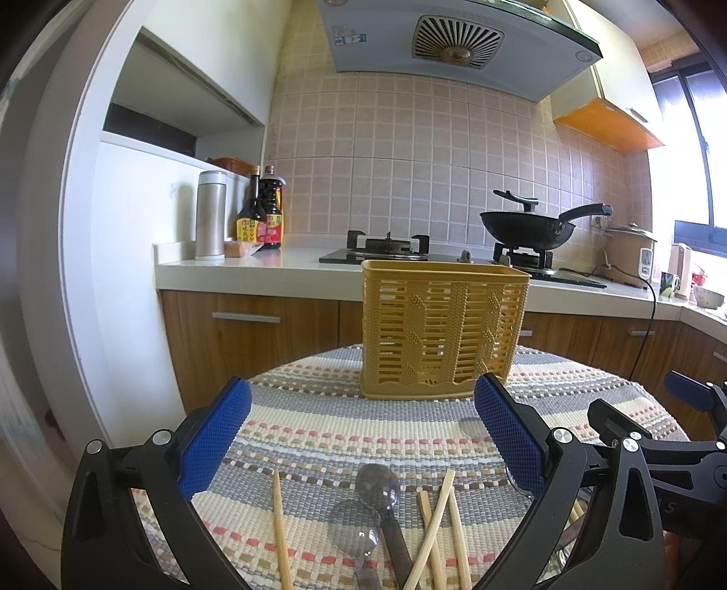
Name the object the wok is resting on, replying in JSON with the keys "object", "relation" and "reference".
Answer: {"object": "wok", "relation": "on", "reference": "stove burner"}
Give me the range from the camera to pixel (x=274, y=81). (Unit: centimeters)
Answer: 85.2 centimetres
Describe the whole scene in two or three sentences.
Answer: This is a kitchen with wooden cabinets, a pale countertop and a tiled wall beneath a range hood. A flask and sauce bottles stand on the left of the counter, while a black pan sits on the stove to the right. In the foreground, a striped woven mat holds a yellow basket, spoons and wooden sticks, with two blue-padded gripper fingers reaching in.
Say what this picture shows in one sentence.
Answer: A robotic gripper with blue pads is in front of a woven mat that holds some utensils and a yellow plastic basket, in a kitchen.
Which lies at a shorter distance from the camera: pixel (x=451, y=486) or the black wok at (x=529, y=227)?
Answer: pixel (x=451, y=486)
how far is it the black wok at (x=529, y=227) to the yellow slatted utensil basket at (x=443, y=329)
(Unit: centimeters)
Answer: 55.0 centimetres
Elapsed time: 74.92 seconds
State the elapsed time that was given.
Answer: The elapsed time is 74.92 seconds.
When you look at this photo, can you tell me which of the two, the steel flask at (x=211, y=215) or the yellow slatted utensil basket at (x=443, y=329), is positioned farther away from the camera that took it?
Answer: the steel flask
